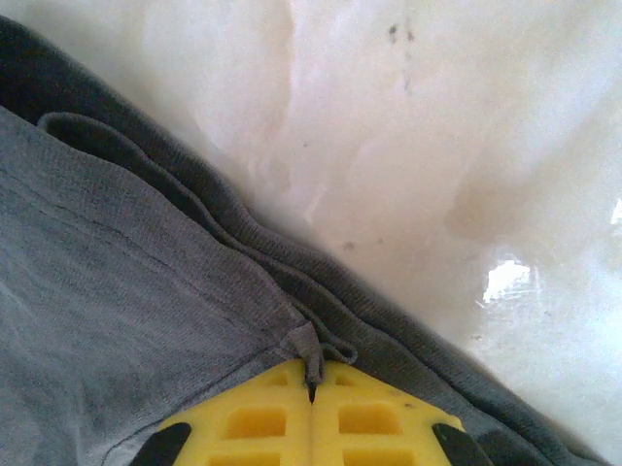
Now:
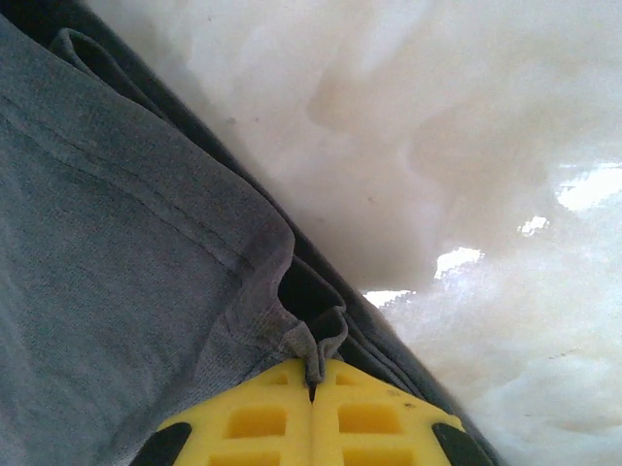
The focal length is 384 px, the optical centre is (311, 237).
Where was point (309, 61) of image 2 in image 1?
[439, 173]
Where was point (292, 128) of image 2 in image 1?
[425, 248]
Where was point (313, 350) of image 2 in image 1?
on the gripper
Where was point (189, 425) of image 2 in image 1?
on the gripper
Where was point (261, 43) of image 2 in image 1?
[372, 162]
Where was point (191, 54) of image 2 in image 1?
[290, 187]
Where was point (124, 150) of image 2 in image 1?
[236, 294]
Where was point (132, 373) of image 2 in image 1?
out of view
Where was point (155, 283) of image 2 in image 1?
hidden
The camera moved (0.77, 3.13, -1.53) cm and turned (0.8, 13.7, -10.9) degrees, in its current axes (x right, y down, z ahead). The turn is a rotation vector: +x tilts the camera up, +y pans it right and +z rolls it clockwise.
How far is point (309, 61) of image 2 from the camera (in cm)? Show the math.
Match in image 1: (439, 173)
Lens distortion: small
Without the rotation = (439, 173) rotated by (-0.8, -13.7, 10.9) degrees = (352, 197)
Parallax in y = 197 − 61 = 136 px
Pixels from centre = 197 − 237 = -40 px
Depth = (focal length × move down − pixels from centre × move ahead) ÷ parallax = (384 × 3.13 − (-40) × (-1.53)) ÷ 136 = (1201.92 − 61.2) ÷ 136 = 1140.72 ÷ 136 = 8.4 cm
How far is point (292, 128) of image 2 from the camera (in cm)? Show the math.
Match in image 1: (425, 248)
Lens distortion: small
Without the rotation = (425, 248) rotated by (-0.8, -13.7, 10.9) degrees = (326, 265)
Parallax in y = 265 − 128 = 137 px
Pixels from centre = 265 − 237 = 28 px
Depth = (focal length × move down − pixels from centre × move ahead) ÷ parallax = (384 × 3.13 − 28 × (-1.53)) ÷ 137 = (1201.92 − (-42.84)) ÷ 137 = 1244.76 ÷ 137 = 9.1 cm
